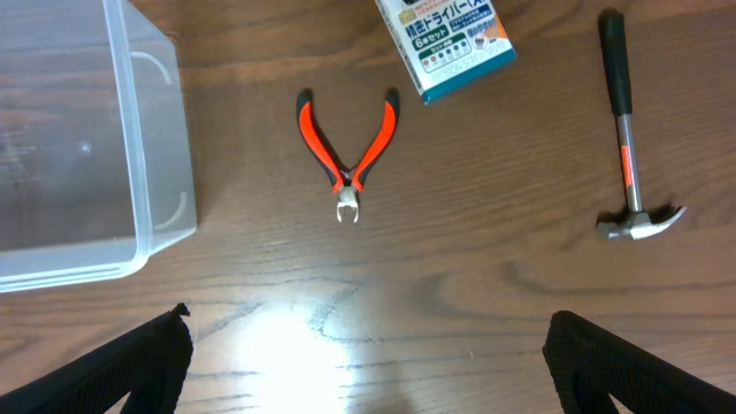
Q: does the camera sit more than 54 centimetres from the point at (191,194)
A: no
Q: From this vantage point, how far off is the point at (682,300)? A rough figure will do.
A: I'd estimate 32 centimetres.
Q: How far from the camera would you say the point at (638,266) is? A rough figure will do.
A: I'd say 32 centimetres.
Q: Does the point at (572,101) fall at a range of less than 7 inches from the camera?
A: no
